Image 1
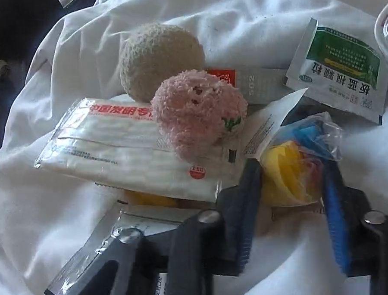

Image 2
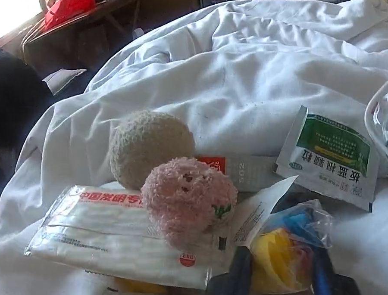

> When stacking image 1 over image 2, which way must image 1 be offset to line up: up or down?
down
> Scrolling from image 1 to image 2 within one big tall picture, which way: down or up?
up
